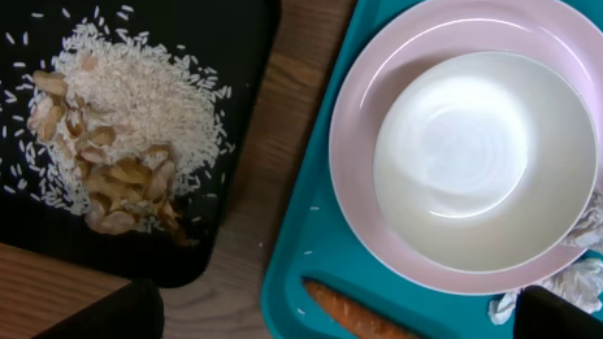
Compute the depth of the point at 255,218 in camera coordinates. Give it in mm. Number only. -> 282
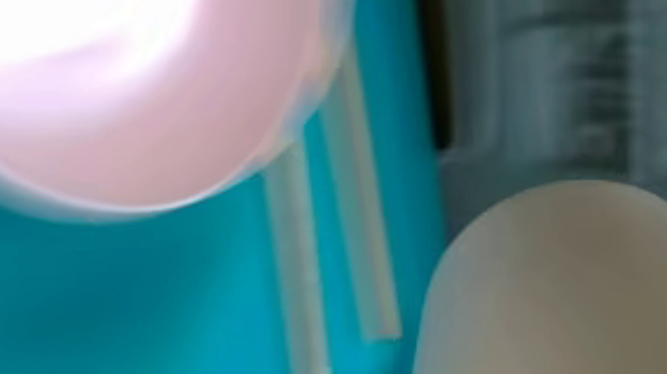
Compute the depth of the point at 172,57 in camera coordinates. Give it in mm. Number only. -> 212
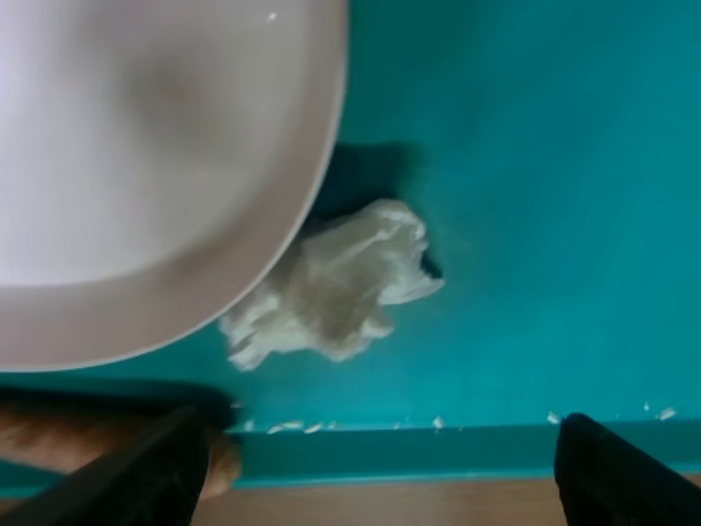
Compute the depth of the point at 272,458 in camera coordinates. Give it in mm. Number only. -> 193
